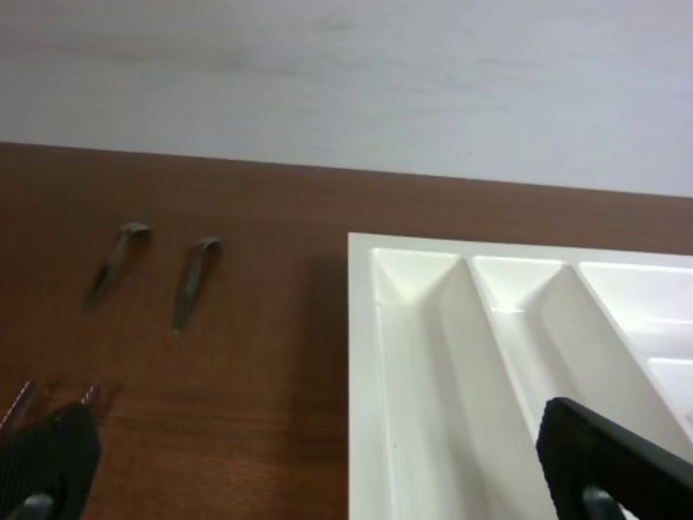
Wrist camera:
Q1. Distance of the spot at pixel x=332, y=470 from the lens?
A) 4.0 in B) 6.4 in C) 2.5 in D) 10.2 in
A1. D

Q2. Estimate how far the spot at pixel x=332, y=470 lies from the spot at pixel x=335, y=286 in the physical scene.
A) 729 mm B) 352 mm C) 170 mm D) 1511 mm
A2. C

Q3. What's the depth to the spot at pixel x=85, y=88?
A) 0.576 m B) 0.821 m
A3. A

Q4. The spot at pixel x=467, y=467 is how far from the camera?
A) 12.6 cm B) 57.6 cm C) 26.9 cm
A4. C

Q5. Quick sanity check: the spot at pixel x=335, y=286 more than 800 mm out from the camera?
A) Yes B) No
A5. B

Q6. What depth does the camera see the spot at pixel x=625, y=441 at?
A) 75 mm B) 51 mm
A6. A

